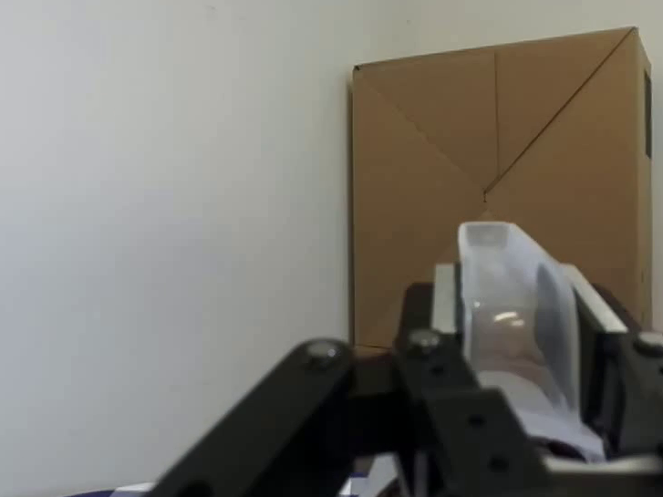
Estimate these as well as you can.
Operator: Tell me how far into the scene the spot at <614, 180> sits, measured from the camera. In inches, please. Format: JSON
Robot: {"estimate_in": 39.1}
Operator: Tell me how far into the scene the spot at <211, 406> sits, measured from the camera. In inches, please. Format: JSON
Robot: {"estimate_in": 38.2}
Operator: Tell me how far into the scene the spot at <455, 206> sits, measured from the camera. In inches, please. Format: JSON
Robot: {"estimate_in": 45.3}
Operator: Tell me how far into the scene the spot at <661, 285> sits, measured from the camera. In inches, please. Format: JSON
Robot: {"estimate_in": 43.9}
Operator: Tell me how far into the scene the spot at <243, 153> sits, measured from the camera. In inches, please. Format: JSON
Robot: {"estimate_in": 39.5}
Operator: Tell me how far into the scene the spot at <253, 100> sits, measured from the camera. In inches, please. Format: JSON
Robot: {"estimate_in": 40.0}
